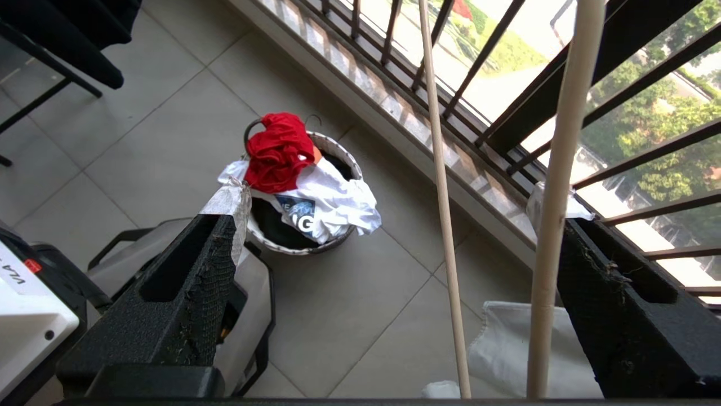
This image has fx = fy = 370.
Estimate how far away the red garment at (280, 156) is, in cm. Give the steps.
Real size ≈ 16.0 cm
Edge pixels: (254, 134), (299, 173)
Size in pixels = sqrt((299 - 254)^2 + (173 - 134)^2) = 60 px
Distance from the camera = focal length * real size / size in pixels = 370 * 16.0 / 60 = 98.7 cm
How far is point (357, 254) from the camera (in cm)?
133.4
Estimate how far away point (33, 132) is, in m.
1.390
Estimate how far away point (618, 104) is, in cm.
67.0
